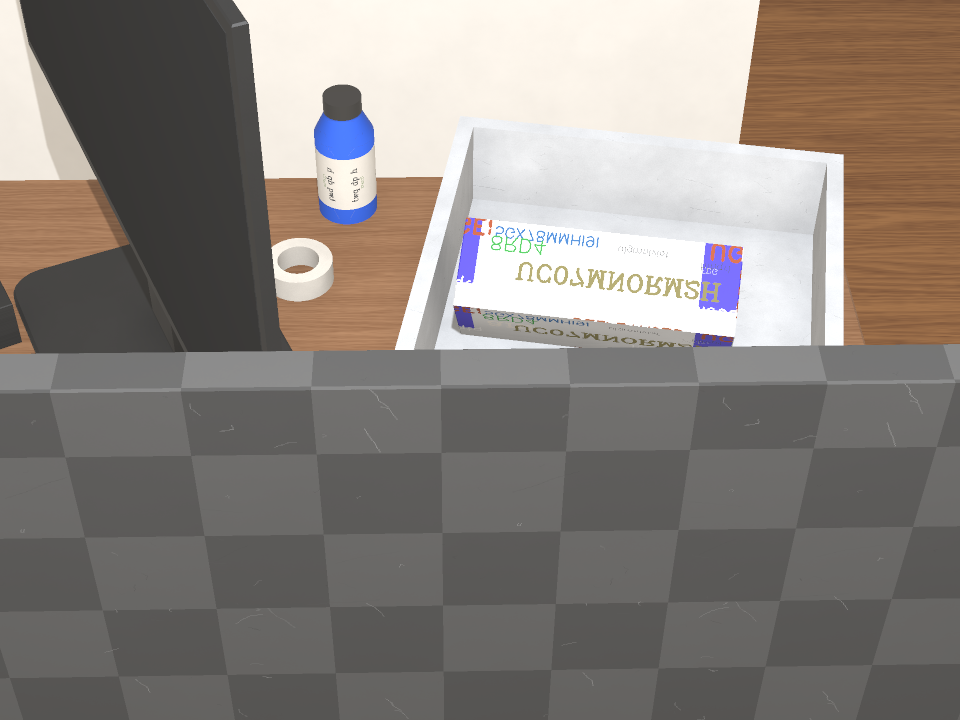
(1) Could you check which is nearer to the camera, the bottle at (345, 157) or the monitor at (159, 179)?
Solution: the monitor
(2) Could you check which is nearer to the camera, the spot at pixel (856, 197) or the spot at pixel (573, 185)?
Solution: the spot at pixel (573, 185)
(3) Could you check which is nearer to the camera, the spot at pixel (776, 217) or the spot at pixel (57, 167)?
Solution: the spot at pixel (776, 217)
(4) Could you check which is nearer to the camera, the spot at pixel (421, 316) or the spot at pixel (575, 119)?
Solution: the spot at pixel (421, 316)
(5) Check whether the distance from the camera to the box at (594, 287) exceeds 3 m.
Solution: no
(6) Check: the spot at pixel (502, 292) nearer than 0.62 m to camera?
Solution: no
